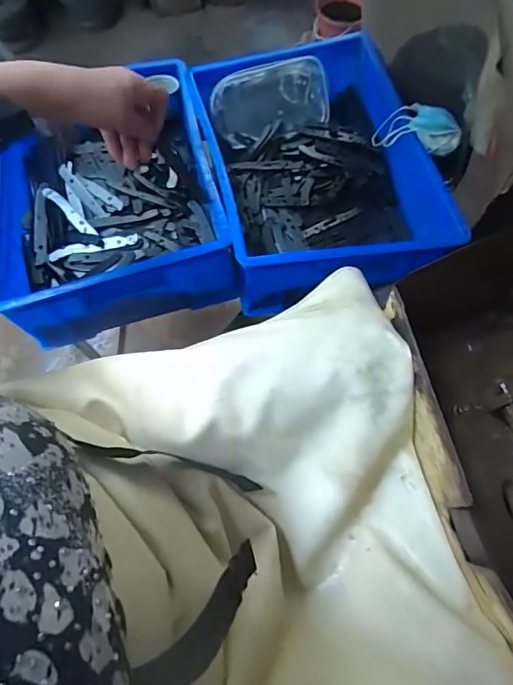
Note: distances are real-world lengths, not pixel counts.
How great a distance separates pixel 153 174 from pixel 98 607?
0.653 metres

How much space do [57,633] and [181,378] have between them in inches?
9.45

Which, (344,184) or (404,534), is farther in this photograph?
(344,184)

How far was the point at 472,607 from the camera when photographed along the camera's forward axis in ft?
1.305

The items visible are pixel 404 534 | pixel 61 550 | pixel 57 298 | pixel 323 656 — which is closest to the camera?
pixel 61 550

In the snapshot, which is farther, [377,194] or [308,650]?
[377,194]

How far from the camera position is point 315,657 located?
38.6 centimetres

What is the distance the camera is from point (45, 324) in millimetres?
603

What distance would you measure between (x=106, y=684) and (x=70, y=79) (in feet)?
1.463

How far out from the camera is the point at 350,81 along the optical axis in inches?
30.47

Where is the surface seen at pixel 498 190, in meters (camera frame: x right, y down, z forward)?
(0.282, -0.177, 0.499)

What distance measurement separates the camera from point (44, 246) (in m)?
0.634

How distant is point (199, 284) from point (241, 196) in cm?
18.2

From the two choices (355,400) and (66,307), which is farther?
(66,307)

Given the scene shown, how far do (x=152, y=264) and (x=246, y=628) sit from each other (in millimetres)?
388

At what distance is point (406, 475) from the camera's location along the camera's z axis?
458mm

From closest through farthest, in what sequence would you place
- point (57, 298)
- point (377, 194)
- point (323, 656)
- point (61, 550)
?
1. point (61, 550)
2. point (323, 656)
3. point (57, 298)
4. point (377, 194)

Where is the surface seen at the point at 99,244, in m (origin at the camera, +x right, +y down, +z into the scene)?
(-0.218, -0.139, 0.637)

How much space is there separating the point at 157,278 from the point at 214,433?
25.3cm

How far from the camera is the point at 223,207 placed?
58.0 centimetres

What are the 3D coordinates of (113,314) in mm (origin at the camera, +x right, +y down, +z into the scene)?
(-193, -40, 626)

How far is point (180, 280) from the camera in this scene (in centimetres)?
59.8

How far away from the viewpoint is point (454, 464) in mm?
379
